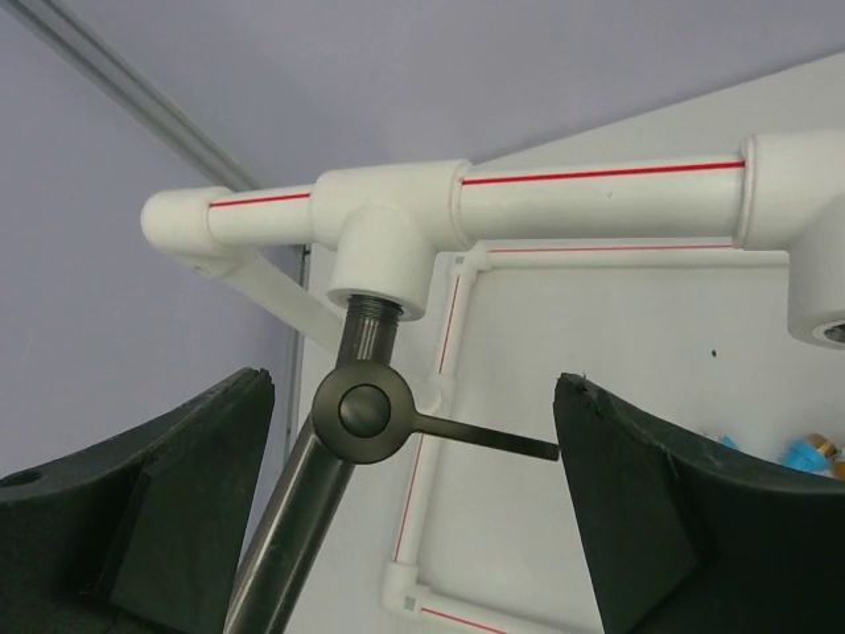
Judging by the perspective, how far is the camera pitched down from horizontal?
55 degrees

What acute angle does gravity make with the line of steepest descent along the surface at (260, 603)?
45 degrees

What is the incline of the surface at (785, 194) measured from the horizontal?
18 degrees

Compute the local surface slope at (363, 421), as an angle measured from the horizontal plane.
25 degrees

